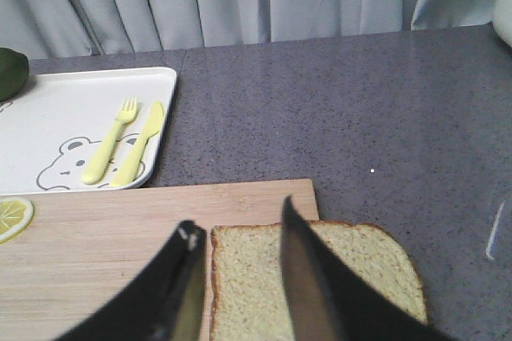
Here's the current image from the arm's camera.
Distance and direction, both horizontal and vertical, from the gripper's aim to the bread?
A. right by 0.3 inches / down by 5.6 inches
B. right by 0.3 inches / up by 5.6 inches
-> A
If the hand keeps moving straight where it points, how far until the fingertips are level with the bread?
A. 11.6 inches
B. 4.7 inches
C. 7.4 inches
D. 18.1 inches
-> B
